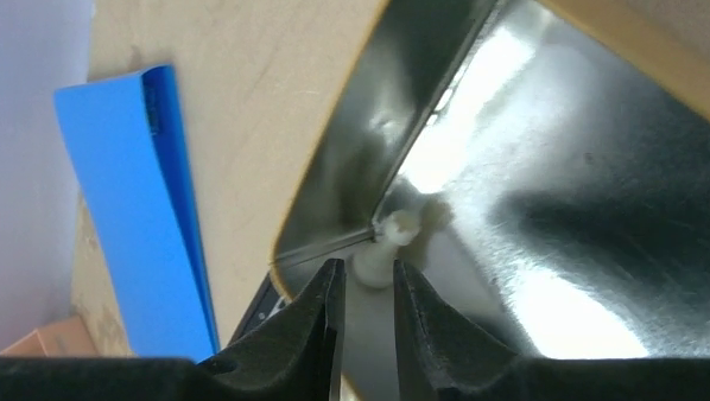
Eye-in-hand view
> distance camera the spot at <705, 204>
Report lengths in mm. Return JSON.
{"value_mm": 117}
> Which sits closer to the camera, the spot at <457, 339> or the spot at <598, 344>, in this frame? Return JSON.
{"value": "spot at <457, 339>"}
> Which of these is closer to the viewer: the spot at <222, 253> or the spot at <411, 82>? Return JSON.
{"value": "spot at <411, 82>"}
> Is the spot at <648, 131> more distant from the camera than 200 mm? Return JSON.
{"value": false}
